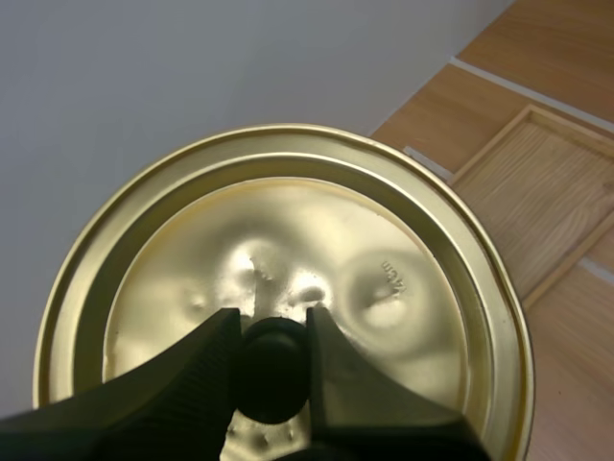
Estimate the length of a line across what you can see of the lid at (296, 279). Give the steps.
True span: about 16.3 cm
Edges: (70, 252), (519, 306)
Span in the image = sqrt((519 - 70)^2 + (306 - 252)^2) = 452 px
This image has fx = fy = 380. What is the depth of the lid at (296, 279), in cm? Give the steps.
Distance from the camera = focal length * true span / span in the image = 380 * 16.3 / 452 = 13.7 cm
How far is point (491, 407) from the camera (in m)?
0.123
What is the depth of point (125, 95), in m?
0.306
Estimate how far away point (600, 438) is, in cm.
32.6
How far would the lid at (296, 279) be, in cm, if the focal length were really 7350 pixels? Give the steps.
Distance from the camera = focal length * true span / span in the image = 7350 * 16.3 / 452 = 265.1 cm
